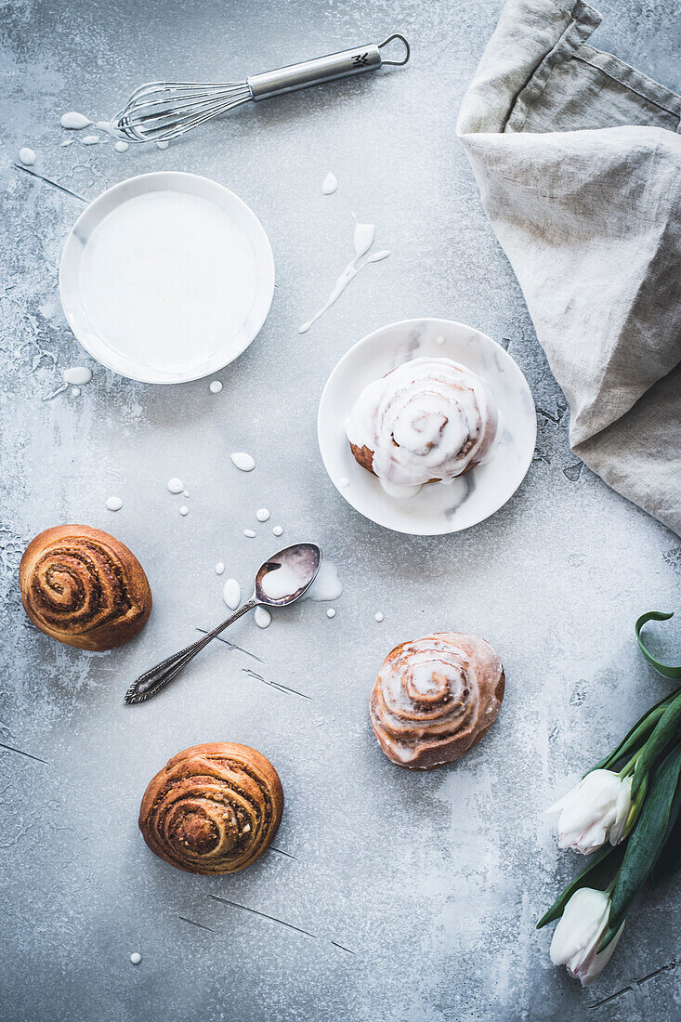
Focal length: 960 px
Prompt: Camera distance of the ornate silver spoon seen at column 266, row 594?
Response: 53.1 centimeters

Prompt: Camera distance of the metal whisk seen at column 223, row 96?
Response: 54.3 centimeters

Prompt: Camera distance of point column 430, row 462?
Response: 49.3 centimeters

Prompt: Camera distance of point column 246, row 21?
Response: 54.7 centimeters

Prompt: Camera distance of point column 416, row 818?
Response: 52.9 centimeters

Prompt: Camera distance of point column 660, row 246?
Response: 47.8 centimeters

